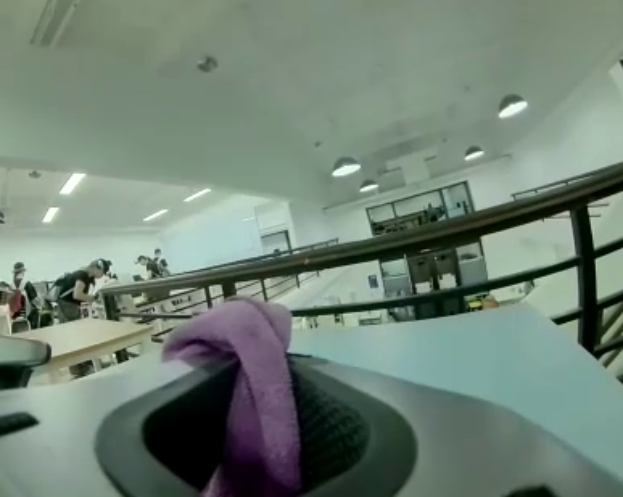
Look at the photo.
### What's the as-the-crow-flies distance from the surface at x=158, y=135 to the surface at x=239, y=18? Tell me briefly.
~1.51 metres

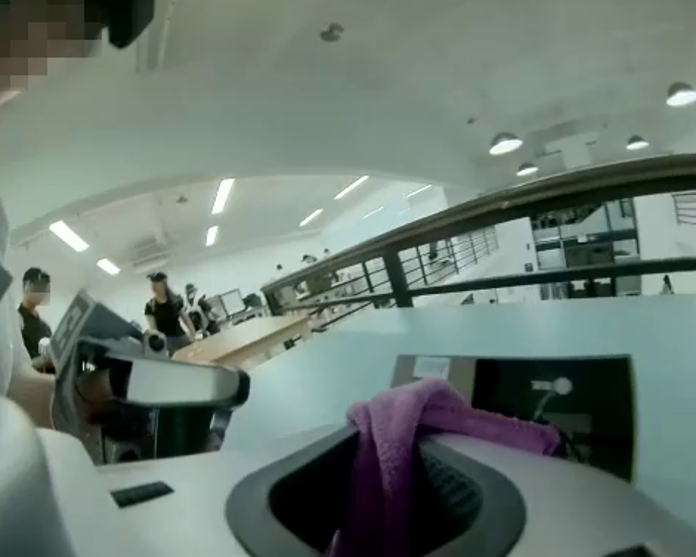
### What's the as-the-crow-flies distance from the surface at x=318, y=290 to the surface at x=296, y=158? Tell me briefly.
~1.44 metres

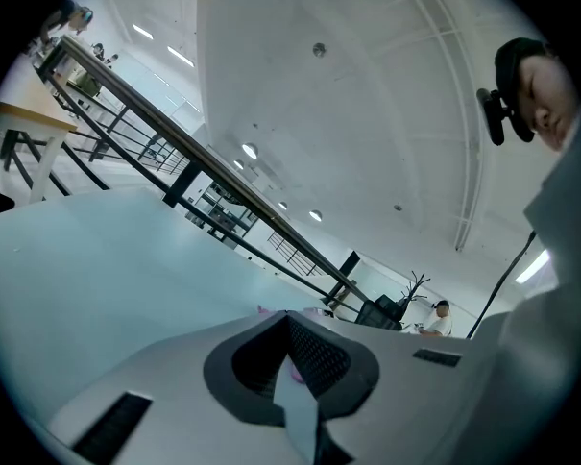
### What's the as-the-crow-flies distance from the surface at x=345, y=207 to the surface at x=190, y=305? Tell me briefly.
~4.59 metres

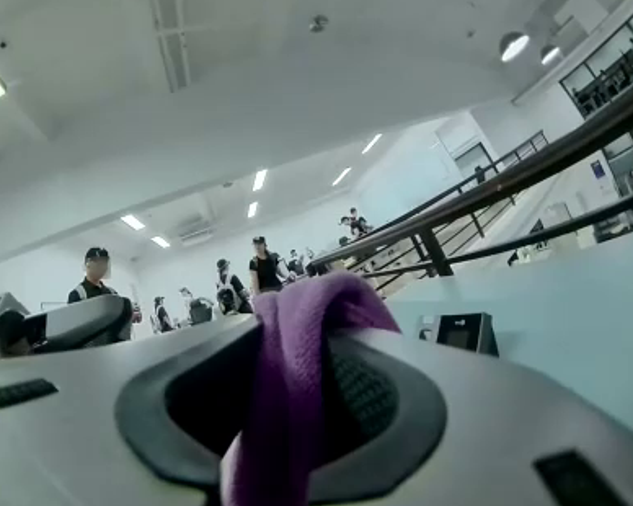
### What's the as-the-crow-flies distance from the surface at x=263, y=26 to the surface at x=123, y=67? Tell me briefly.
~1.49 metres

